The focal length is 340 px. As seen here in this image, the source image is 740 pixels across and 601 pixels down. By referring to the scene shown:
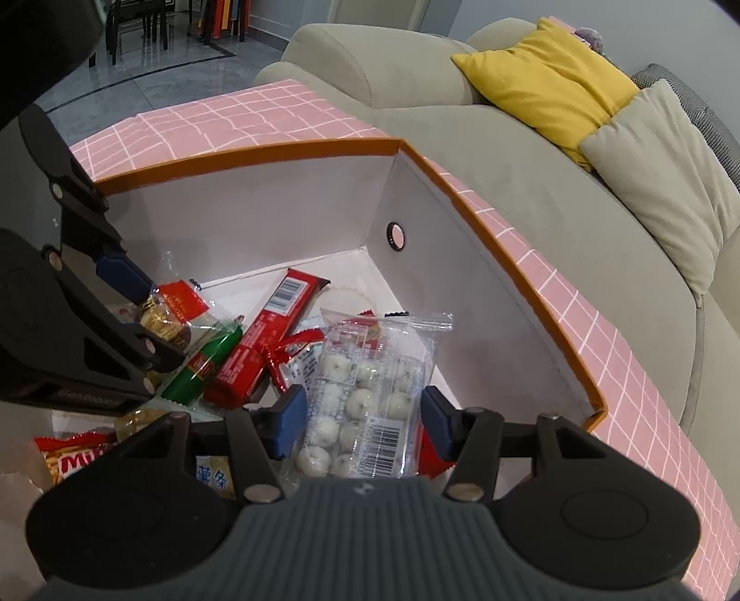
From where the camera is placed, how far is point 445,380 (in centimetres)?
25.0

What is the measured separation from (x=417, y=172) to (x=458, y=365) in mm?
135

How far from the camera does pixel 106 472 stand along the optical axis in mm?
52

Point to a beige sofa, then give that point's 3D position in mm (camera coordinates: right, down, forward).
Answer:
[532, 185], at (266, -202, 480)

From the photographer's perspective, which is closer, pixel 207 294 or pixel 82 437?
pixel 82 437

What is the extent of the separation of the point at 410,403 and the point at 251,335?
0.403 feet

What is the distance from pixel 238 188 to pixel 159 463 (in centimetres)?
17.0

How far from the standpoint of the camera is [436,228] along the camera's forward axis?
218mm

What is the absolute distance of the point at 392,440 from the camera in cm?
12.3

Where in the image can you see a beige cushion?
(662, 180)

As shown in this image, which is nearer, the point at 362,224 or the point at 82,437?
the point at 82,437

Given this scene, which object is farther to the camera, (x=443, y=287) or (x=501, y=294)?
(x=443, y=287)

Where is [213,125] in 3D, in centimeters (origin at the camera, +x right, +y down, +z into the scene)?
(-19.2, -23.7, 36.0)

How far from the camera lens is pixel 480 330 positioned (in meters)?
0.20

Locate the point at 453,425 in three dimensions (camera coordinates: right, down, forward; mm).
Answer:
(26, 33, 96)

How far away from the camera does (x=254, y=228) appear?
8.78 inches

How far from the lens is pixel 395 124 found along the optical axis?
50.9 cm

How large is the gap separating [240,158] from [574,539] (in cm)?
20.7

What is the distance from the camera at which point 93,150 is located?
29.8 centimetres

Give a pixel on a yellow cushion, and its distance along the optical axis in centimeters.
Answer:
(551, 79), 59.5 centimeters
